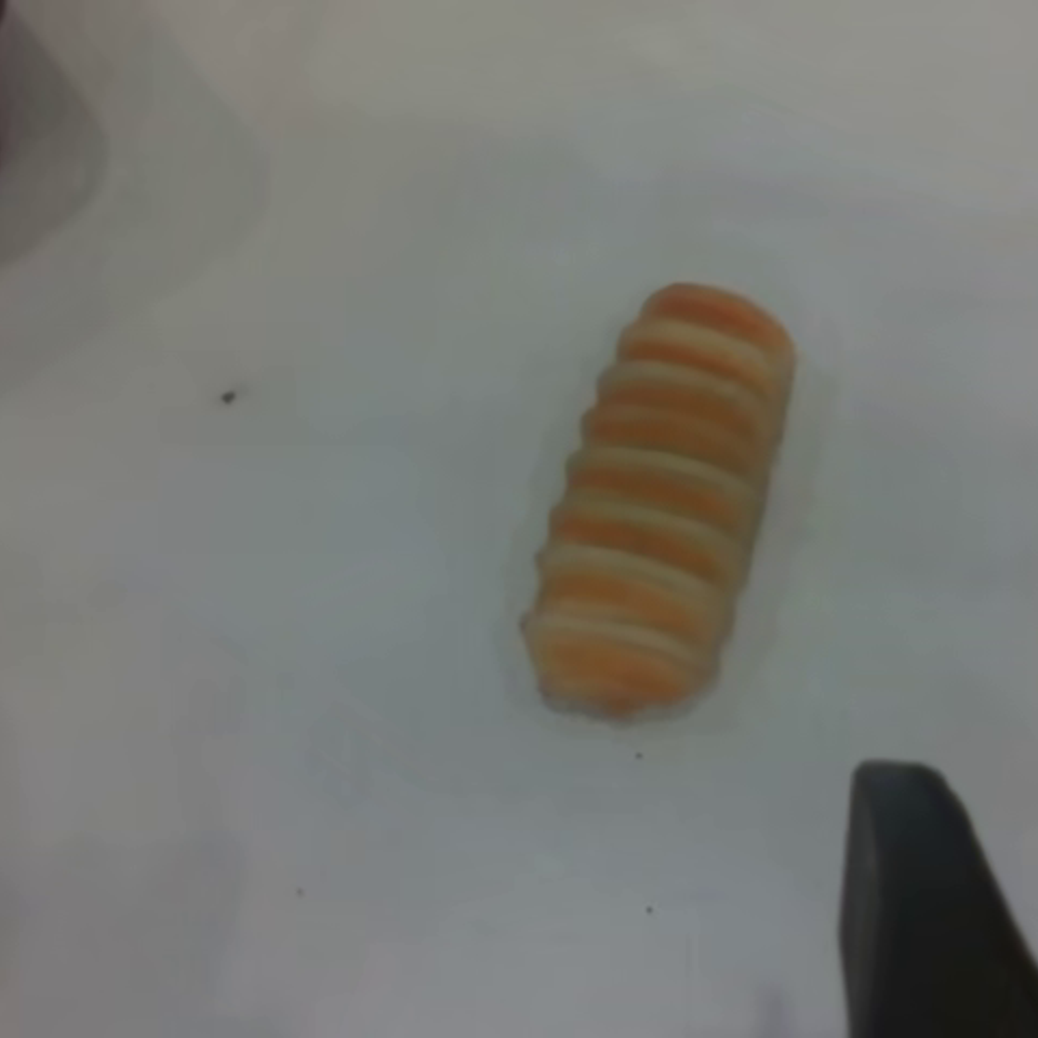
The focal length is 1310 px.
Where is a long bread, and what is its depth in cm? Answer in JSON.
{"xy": [660, 530], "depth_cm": 39.2}
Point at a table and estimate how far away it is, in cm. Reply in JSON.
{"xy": [314, 757], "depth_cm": 41.1}
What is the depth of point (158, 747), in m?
0.41
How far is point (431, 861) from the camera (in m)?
0.40
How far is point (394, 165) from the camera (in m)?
0.49
